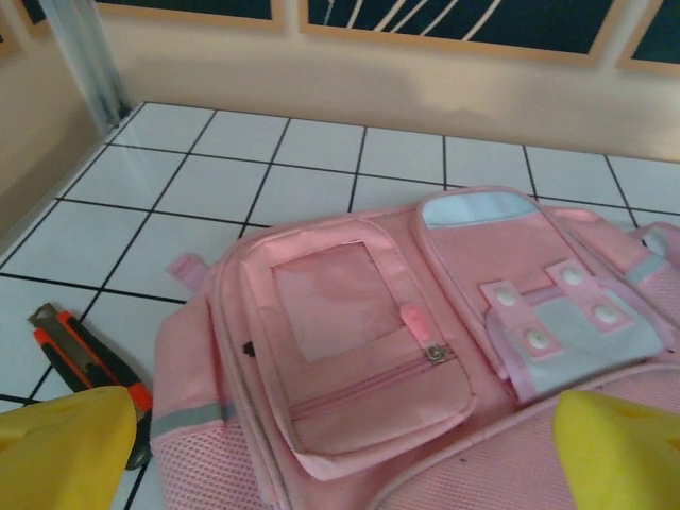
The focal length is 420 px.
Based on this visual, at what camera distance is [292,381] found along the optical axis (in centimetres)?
23.8

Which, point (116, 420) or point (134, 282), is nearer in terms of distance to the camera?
point (116, 420)

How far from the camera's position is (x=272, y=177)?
468mm

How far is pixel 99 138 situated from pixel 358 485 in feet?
1.880

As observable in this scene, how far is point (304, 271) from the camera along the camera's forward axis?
288mm

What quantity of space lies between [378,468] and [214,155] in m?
0.394

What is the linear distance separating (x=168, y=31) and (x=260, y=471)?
1.665 ft

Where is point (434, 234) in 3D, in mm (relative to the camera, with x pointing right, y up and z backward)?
(70, 17, -308)

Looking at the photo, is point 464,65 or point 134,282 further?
point 464,65

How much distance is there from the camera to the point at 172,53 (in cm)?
52.1

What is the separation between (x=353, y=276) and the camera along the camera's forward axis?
287mm

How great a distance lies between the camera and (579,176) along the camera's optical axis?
486 millimetres

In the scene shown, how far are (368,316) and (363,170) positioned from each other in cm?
25.3

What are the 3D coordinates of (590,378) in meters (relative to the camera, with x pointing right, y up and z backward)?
(0.146, -0.070, -0.242)

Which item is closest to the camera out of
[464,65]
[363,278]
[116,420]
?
[116,420]

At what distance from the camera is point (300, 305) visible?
272 millimetres

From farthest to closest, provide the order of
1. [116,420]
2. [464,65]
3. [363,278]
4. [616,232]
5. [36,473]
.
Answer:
[464,65]
[616,232]
[363,278]
[116,420]
[36,473]

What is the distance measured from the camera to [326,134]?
52.5cm

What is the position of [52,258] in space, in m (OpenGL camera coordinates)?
(-0.263, -0.001, -0.383)

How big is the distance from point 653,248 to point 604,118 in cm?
17.4

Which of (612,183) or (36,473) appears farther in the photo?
(612,183)

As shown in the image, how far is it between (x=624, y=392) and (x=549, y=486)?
6.8 cm

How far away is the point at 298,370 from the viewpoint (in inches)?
9.58
